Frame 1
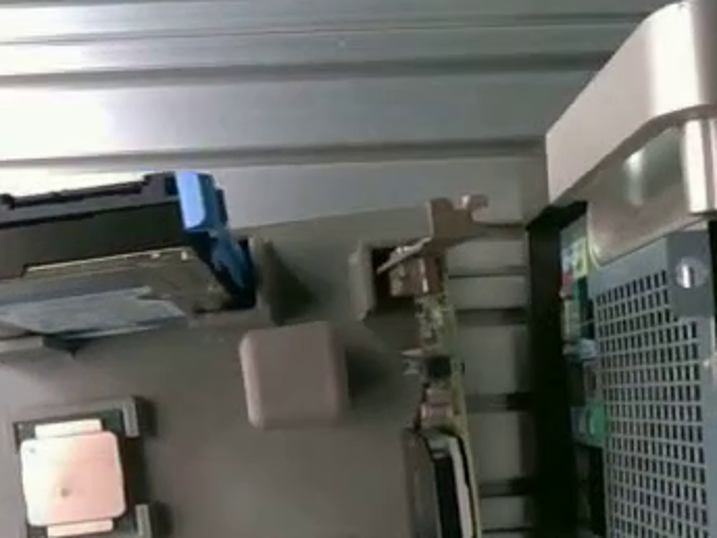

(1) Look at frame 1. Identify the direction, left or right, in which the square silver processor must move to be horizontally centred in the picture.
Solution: right
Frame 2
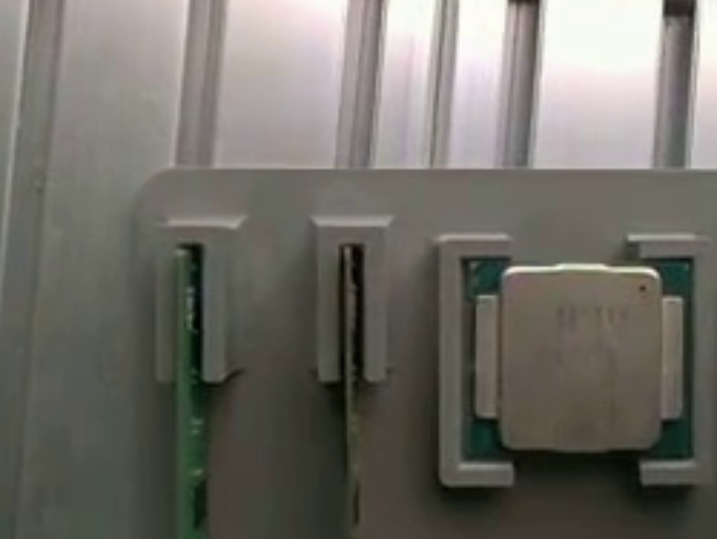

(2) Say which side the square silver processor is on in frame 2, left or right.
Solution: right
